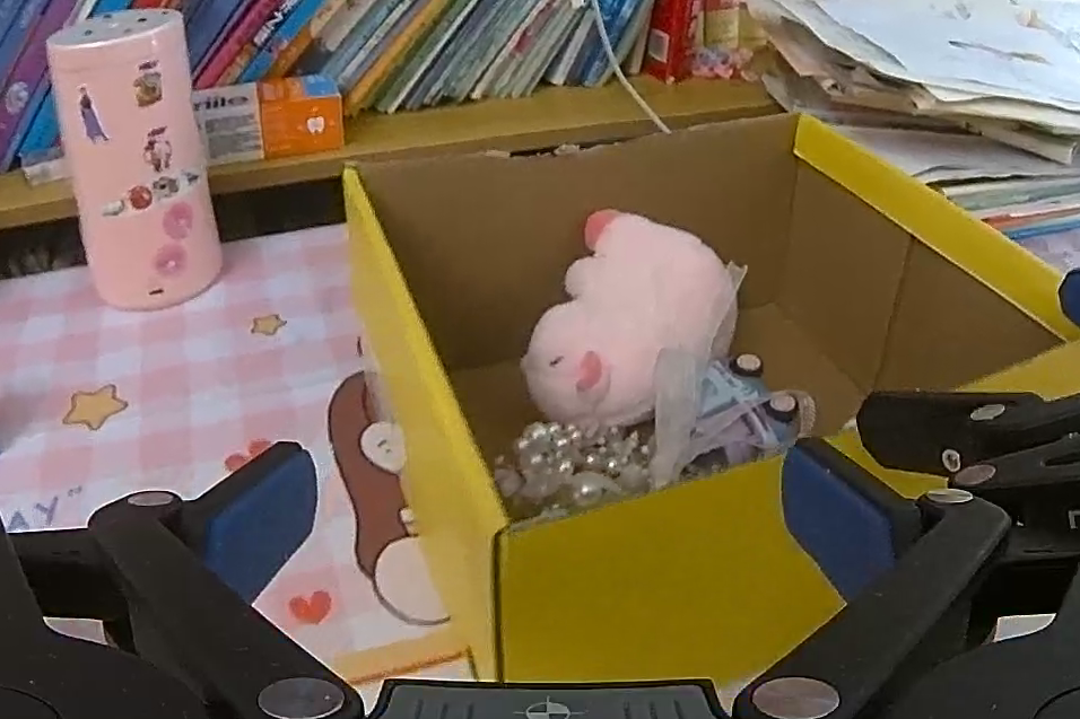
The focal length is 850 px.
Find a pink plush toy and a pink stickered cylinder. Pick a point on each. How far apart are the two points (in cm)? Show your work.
Pink plush toy: at (652, 291), depth ≈ 37.1 cm
Pink stickered cylinder: at (131, 139), depth ≈ 41.9 cm
Gap across the image ≈ 28.5 cm
Depth gap = 41.9 − 37.1 = 4.8 cm
Straight-line distance = √(gap across the image² + depth gap²) = √(28.5² + 4.8²) = 28.9 cm
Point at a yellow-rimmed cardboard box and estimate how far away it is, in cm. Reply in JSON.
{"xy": [872, 281], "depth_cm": 39.8}
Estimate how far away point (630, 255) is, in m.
0.38
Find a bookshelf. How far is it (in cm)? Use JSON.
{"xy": [551, 119], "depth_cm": 64.0}
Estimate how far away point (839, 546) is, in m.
0.12
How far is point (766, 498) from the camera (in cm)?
21.2
